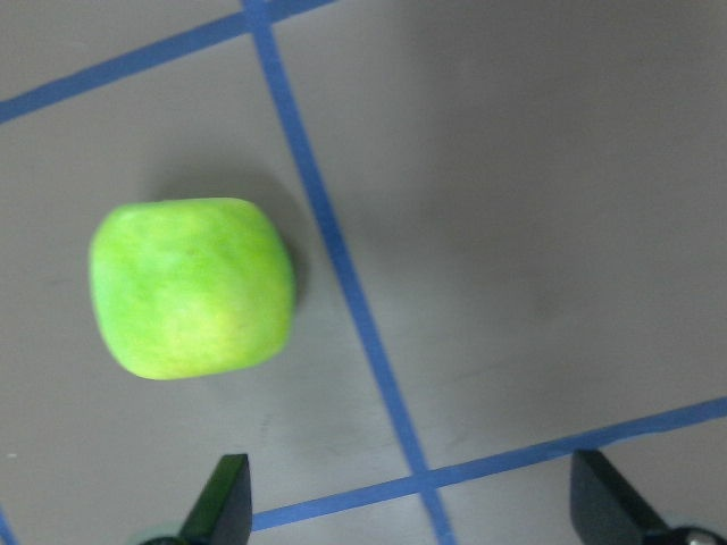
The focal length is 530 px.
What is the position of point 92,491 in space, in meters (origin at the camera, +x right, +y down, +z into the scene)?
(-0.150, 0.118, 0.287)

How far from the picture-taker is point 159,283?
0.19 metres

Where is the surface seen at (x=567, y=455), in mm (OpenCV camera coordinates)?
(101, 91, 265)

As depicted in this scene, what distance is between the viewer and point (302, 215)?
25.3 centimetres

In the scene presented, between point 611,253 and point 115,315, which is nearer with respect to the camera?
point 115,315

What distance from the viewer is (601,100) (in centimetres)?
23.6

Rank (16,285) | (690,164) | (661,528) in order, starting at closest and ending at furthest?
(661,528) → (690,164) → (16,285)

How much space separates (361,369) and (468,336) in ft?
0.18

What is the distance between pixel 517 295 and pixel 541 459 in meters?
0.09

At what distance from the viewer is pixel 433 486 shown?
10.75 inches

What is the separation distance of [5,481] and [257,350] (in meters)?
0.20

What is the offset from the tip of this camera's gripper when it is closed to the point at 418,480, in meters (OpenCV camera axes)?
(0.015, 0.050, 0.113)

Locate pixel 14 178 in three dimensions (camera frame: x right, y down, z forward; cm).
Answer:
(-17.4, -4.7, 25.9)

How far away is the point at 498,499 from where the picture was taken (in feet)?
0.89

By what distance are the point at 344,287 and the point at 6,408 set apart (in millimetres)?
195

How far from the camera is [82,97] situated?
0.821 feet

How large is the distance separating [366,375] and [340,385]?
14 millimetres

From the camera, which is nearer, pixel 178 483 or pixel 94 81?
pixel 94 81

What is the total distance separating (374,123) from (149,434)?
198mm

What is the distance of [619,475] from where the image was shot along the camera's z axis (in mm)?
128

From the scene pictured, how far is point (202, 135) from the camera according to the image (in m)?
0.25

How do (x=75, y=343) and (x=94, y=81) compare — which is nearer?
(x=94, y=81)

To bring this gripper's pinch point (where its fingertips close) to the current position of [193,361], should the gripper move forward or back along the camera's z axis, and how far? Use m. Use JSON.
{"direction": "forward", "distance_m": 0.036}

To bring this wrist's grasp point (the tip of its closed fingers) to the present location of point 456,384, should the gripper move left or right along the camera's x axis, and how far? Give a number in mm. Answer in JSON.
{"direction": "right", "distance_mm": 32}

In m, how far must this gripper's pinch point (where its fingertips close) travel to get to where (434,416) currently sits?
0.11

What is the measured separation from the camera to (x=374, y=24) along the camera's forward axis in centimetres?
23.7

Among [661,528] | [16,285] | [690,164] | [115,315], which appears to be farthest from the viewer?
[16,285]
